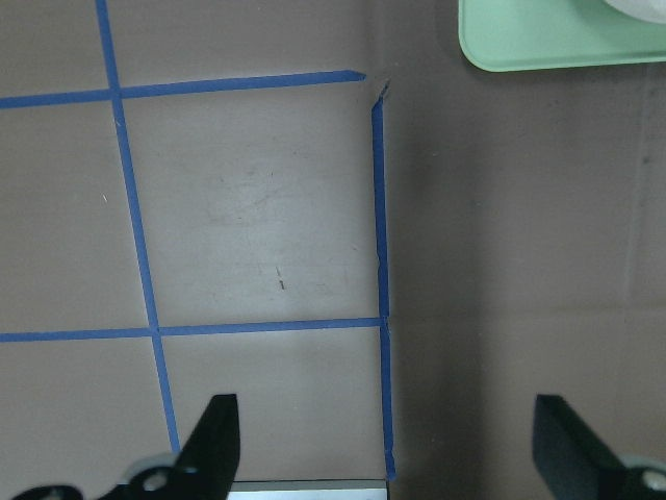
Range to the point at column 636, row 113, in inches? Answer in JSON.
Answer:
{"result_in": 17.0}
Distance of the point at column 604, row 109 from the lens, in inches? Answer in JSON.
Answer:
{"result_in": 17.0}
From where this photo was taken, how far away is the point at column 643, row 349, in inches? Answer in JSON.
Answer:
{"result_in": 19.5}
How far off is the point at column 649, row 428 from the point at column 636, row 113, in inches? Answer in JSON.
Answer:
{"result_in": 13.1}
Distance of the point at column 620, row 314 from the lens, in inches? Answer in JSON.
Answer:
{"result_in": 19.1}
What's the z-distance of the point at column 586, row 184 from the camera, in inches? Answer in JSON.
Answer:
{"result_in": 17.8}
